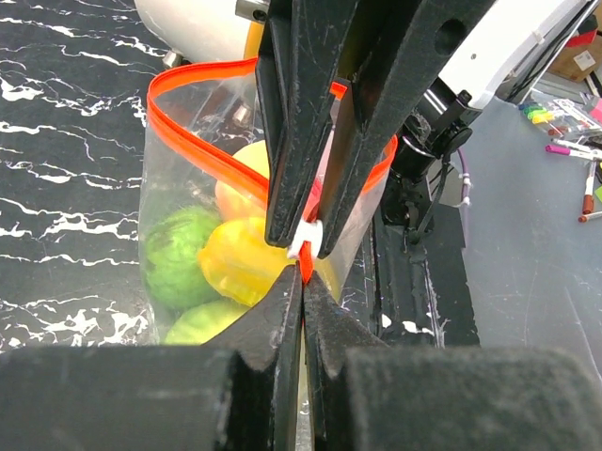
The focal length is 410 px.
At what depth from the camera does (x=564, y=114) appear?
2.413 feet

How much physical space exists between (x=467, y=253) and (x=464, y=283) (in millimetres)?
48

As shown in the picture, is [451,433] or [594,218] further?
[594,218]

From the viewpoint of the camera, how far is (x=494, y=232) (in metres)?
0.554

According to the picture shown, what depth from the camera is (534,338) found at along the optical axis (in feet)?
1.570

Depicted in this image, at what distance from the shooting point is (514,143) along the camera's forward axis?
0.679 meters

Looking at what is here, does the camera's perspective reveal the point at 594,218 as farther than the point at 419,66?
Yes

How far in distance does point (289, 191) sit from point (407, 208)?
16.07 inches

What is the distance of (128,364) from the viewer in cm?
3.4

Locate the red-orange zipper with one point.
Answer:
(198, 142)

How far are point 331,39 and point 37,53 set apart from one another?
54.0 centimetres

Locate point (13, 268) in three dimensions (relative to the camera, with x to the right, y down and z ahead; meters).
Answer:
(-0.258, 0.039, 0.365)

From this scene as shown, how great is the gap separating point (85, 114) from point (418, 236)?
417mm

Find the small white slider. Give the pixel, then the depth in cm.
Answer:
(304, 246), 13.9 cm

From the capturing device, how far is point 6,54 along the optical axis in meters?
0.488

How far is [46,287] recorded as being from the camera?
0.365m

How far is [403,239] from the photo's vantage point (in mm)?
503

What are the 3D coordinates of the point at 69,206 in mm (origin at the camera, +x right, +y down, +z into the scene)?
(-233, -19, 410)

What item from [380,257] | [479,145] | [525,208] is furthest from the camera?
[479,145]
